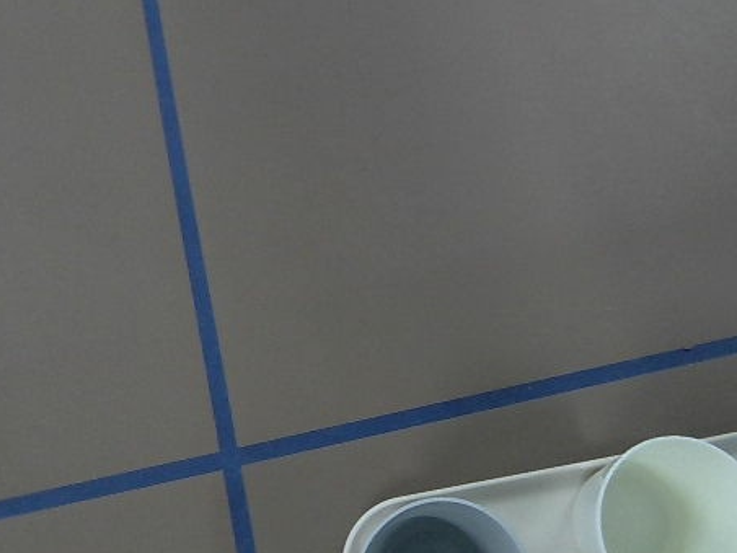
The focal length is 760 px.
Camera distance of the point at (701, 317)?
Looks like 0.425 m.
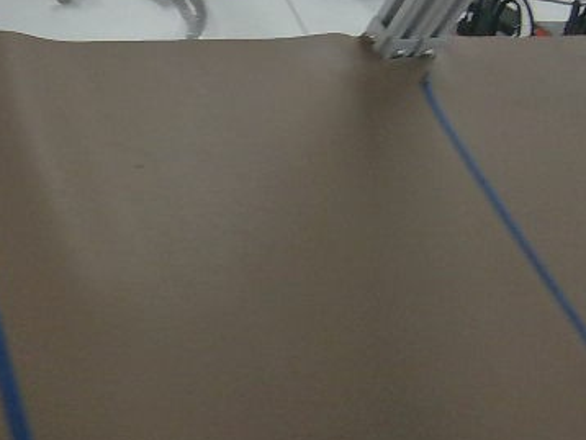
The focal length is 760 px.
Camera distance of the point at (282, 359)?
Looks like 0.465 m.
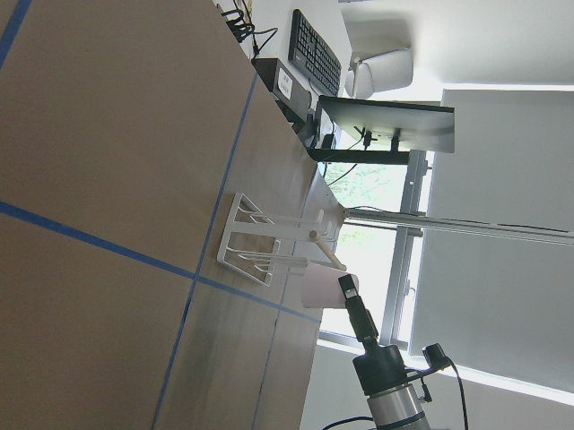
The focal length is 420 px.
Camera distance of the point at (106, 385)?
Looks like 0.526 m.
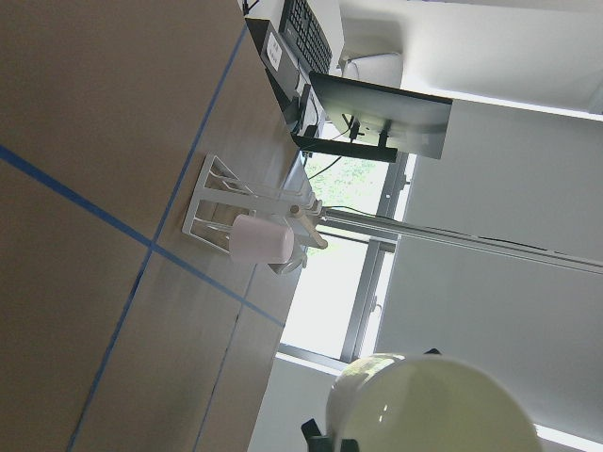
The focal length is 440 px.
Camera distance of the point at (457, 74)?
Looks like 2.508 m.
